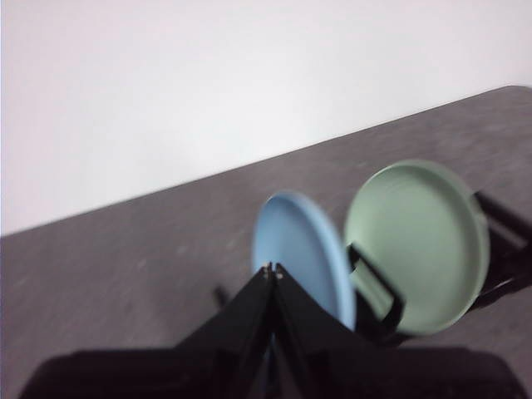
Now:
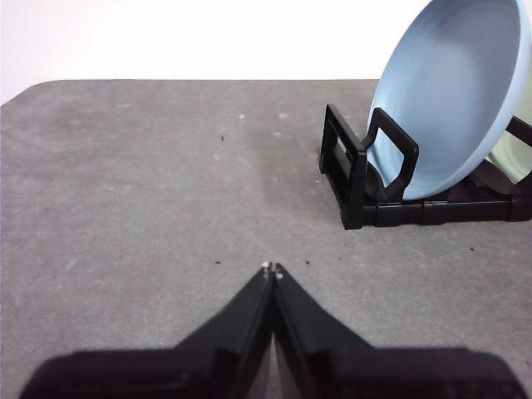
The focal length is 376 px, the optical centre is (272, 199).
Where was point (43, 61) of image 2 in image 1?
out of view
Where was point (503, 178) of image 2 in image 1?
[365, 309]
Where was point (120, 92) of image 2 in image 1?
[14, 258]
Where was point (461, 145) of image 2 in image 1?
hidden
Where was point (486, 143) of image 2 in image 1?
hidden
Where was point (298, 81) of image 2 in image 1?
[189, 186]
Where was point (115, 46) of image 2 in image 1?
out of view
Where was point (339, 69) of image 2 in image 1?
[224, 163]
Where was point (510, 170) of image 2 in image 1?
[370, 299]
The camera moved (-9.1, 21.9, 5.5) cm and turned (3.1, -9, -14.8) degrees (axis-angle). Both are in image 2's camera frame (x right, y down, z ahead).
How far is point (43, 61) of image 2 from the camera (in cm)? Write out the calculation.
Match in image 1: out of view, so can't triangulate
Depth by eye ≈ 69.3 cm
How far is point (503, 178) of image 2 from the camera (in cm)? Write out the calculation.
Match in image 1: (365, 309)
Lens distortion: small
Corrected for the turn = (365, 309) rotated by (-3.1, 9, 14.8) degrees = (396, 367)
Parallax in y = 367 - 178 = 189 px
Pixels from centre = 367 - 199 = 168 px
Depth = (focal length × move down - pixels from centre × move ahead) / parallax = (376 × 21.9 - 168 × 5.5) / 189 = (8234.4 - 924) / 189 = 7310.4 / 189 = 38.7 cm
